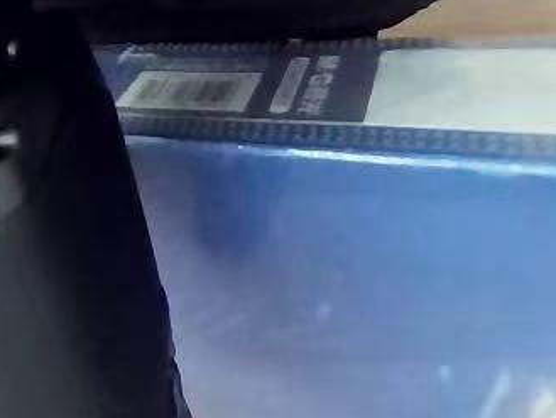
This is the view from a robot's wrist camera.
<question>How far off is point (x=384, y=285) from point (x=531, y=417)? Report lengths in meters. Round it.</question>
<answer>~0.04 m</answer>
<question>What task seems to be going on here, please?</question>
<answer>The gripper seems to be close to a shiny blue plastic item, perhaps to handle it, though the exact task isn't clear.</answer>
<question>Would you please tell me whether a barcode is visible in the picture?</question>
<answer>Yes, there is a barcode on a white patch near the top left.</answer>
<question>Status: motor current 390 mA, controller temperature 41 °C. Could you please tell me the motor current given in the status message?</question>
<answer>The motor current is given as 390 mA.</answer>
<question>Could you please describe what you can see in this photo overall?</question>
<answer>A shiny, translucent blue item that looks like a plastic folder or pouch fills most of the view, with ribbed strips and a dark label near its top edge. Black parts, probably belonging to the gripper, cover the left side and part of the top. A small patch of a light brown surface shows in the top right corner.</answer>
